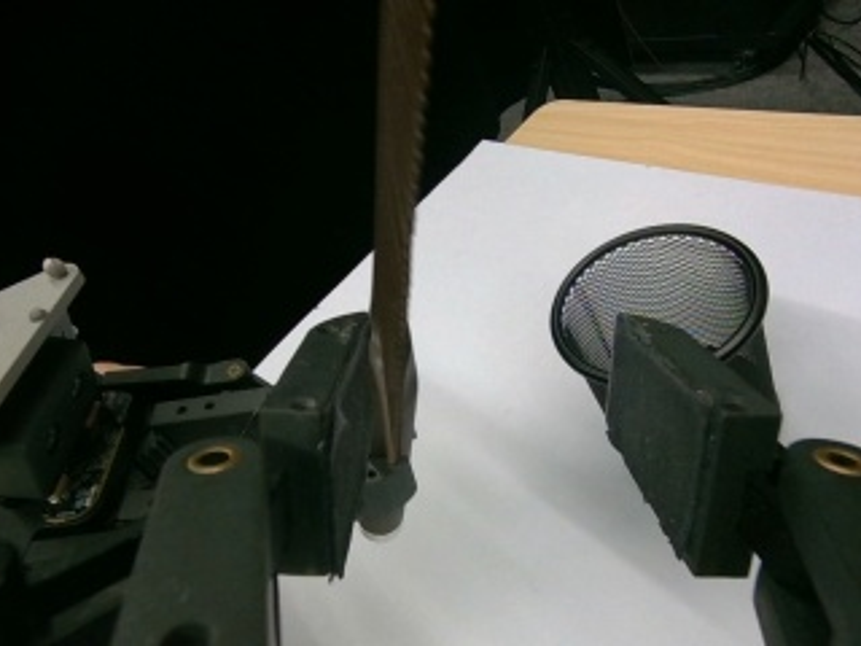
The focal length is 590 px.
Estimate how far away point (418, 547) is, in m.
0.34
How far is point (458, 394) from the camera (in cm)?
39.9
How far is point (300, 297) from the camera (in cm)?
117.3
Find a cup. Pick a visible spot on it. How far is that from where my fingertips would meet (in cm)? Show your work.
Where the fingertips would meet: pixel (486, 356), depth ≈ 11.2 cm
Cup: pixel (663, 294), depth ≈ 28.9 cm
Forward = object depth - fingertip depth = 28.9 - 11.2 = 17.7 cm
Right of the fingertips ≈ 10.2 cm
Down from the fingertips ≈ -2.0 cm
Straight-line distance = sqrt(forward^2 + right^2 + down^2) = sqrt(17.7^2 + 10.2^2 + (-2.0)^2) = 20.5 cm
